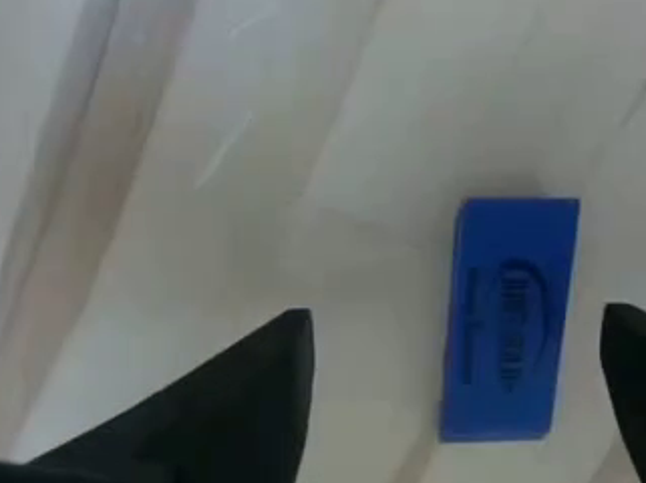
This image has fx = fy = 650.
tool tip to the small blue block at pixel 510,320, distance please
~0.013 m
